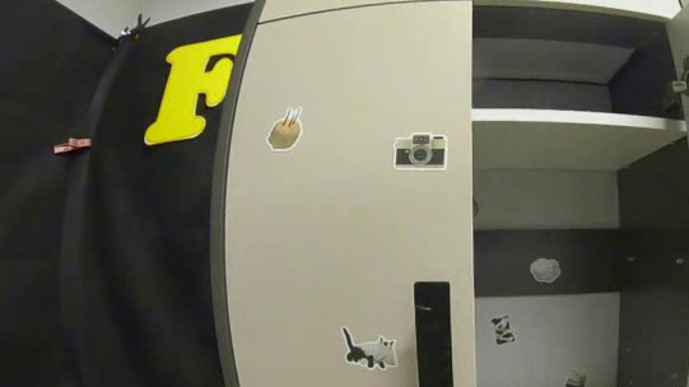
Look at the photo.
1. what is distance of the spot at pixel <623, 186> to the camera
0.542 meters
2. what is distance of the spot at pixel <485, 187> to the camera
0.644 meters
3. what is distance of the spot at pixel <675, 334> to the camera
0.339 meters
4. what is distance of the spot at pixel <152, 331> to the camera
0.850 meters
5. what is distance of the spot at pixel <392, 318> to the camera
0.357 meters
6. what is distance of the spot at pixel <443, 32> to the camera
0.400 meters
